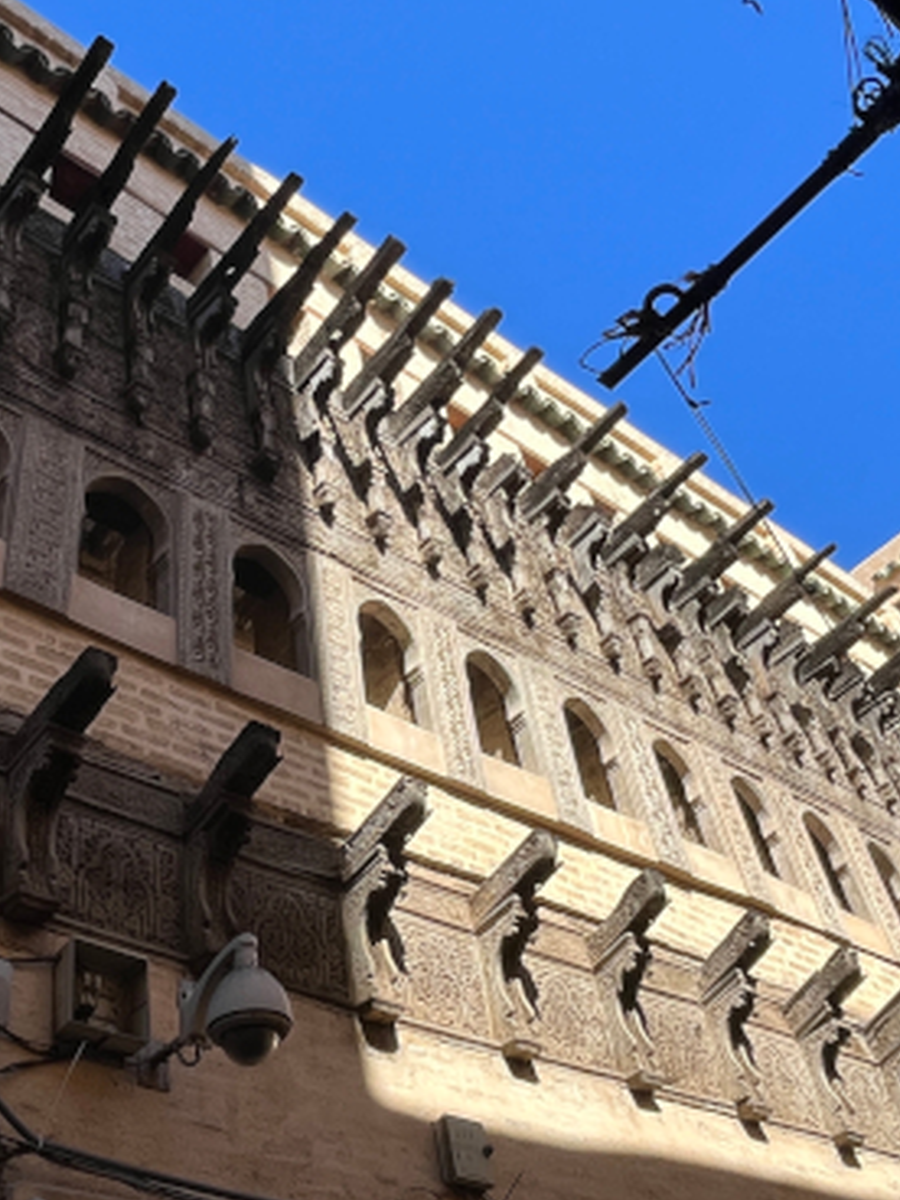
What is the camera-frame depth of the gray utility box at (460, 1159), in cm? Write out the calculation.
Opposite edges: (463, 1117), (463, 1192)
Physical size across the line of sight ~ 26.5 cm
Apparent size = 1192 - 1117 = 75 px
Focal length ~ 1430 px
Depth = focal length * physical size / apparent size = 1430 * 26.5 / 75 = 505.3 cm
